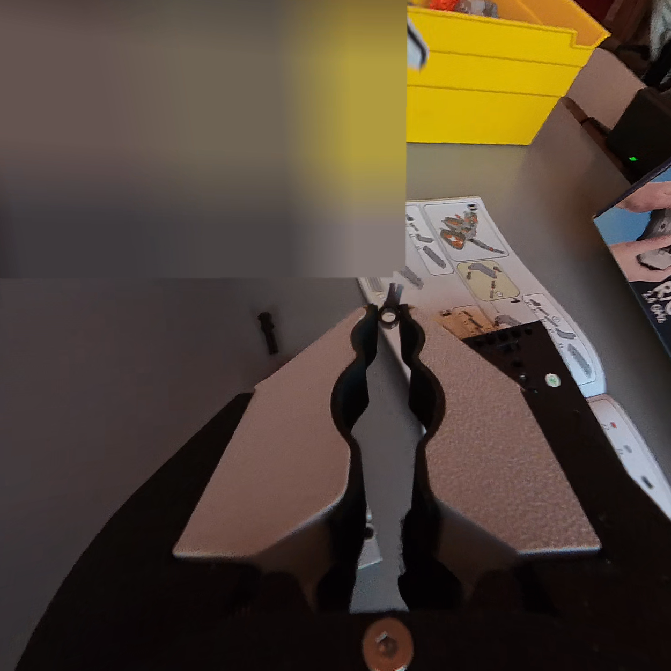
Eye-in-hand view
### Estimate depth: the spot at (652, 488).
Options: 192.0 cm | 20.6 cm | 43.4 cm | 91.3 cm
20.6 cm

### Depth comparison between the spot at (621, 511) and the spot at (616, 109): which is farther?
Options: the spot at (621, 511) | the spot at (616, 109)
the spot at (616, 109)

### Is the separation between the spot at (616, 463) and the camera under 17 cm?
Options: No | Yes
Yes

